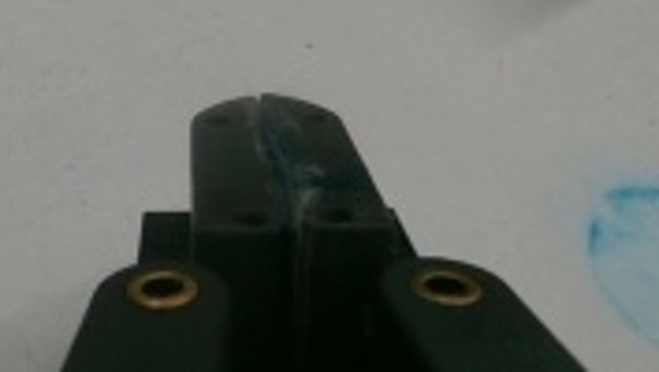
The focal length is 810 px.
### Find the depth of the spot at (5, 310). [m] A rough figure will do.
0.13 meters

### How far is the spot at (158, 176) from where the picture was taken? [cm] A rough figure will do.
16 centimeters

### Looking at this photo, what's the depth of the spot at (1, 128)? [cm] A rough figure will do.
16 centimeters

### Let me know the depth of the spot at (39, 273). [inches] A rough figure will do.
5 inches

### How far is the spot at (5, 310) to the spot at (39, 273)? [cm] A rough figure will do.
1 centimeter

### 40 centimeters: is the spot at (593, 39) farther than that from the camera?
no

